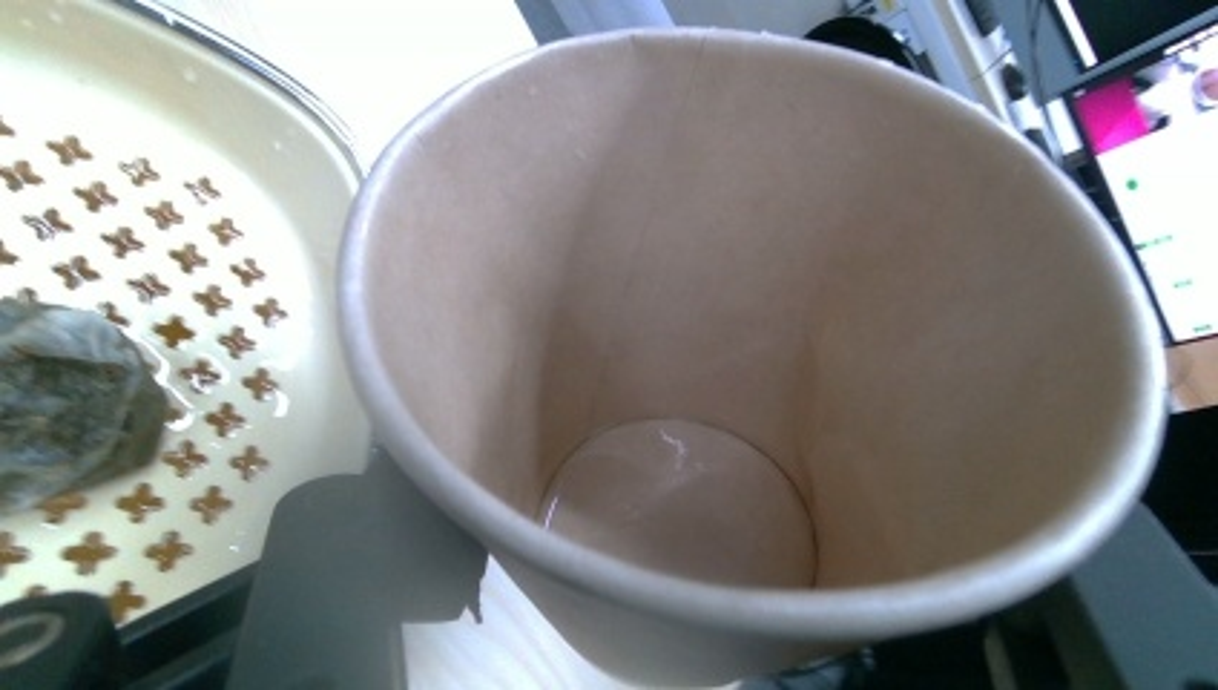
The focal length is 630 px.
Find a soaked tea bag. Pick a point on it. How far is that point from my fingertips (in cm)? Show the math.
Where the fingertips would meet: pixel (657, 381), depth ~ 11.2 cm
Soaked tea bag: pixel (81, 395), depth ~ 10.9 cm
Forward = object depth - fingertip depth = 10.9 - 11.2 = -0.3 cm
Right of the fingertips ~ -10.1 cm
Down from the fingertips ~ 0.2 cm
Distance = sqrt(forward**2 + right**2 + down**2) = sqrt((-0.3)**2 + (-10.1)**2 + 0.2**2) = 10.1 cm
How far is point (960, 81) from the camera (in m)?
1.055
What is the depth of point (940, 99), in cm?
8.1
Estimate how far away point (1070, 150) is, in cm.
124.6
